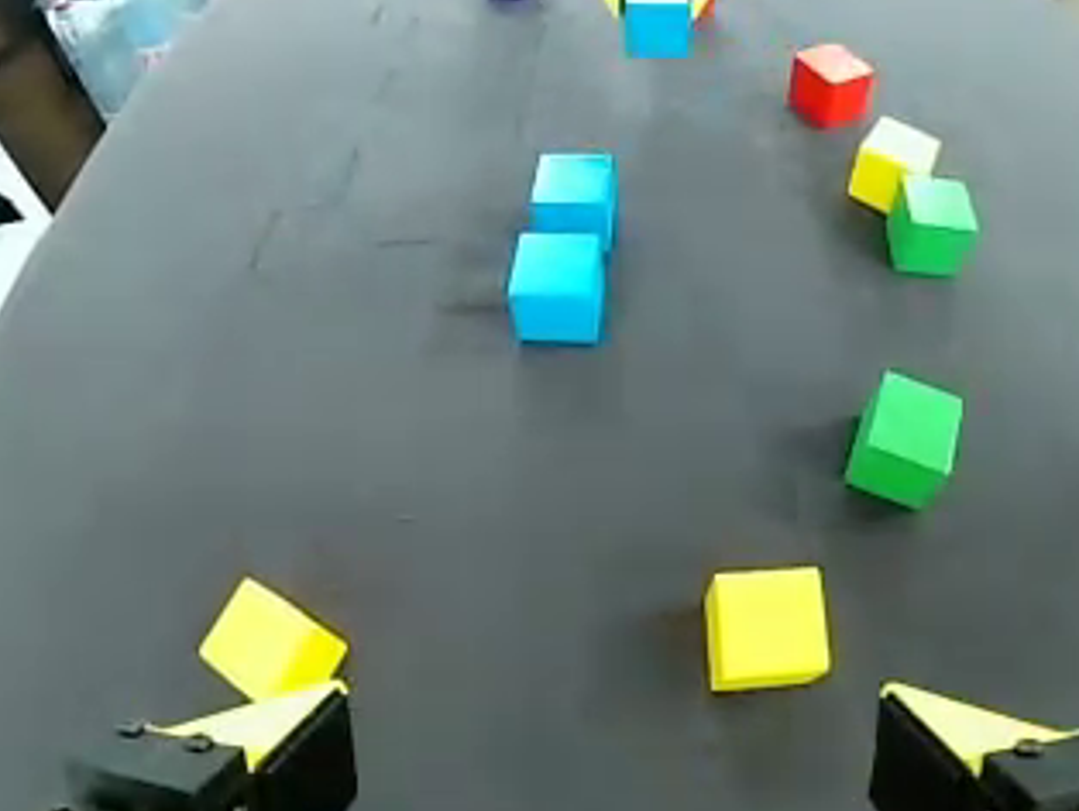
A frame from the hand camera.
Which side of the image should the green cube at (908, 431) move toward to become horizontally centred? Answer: left
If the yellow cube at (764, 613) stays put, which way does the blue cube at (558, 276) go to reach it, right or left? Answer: right
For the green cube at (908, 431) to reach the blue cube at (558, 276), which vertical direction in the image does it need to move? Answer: up
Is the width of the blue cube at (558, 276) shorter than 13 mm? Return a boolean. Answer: False
